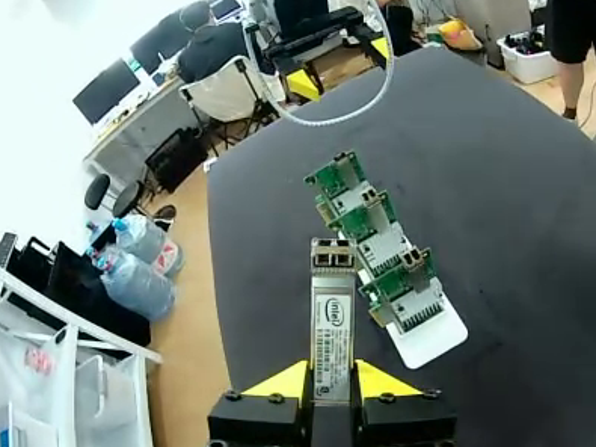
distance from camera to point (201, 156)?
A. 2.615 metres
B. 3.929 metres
A

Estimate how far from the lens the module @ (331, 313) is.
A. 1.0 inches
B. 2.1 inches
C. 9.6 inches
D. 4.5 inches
D

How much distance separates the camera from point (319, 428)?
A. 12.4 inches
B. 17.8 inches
A

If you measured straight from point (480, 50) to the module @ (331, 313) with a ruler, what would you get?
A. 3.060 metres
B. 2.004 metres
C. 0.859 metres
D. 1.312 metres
B

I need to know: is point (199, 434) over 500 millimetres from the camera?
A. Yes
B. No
A

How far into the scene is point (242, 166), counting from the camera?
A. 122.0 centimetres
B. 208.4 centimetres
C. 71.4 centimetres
C

